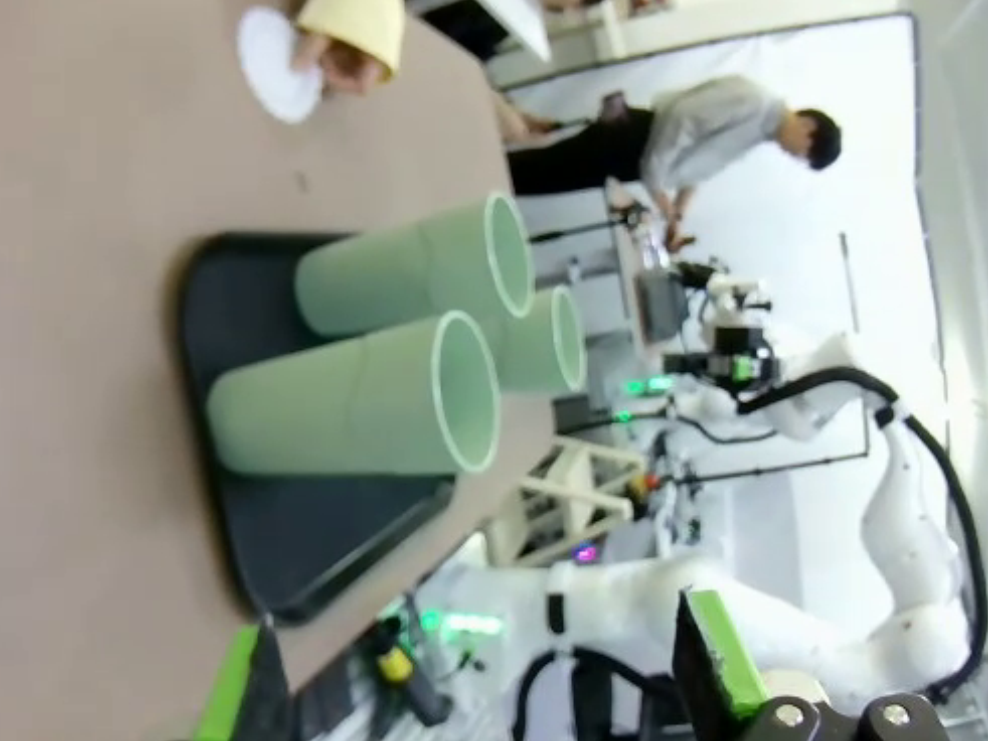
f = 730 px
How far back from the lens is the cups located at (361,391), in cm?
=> Roughly 37.6 cm.
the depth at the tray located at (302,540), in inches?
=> Roughly 19.7 in.
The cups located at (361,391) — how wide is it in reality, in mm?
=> Approximately 73 mm.
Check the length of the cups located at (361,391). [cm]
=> Best guess, 17.4 cm.
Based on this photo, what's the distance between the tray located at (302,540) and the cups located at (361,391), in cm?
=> approx 17.4 cm
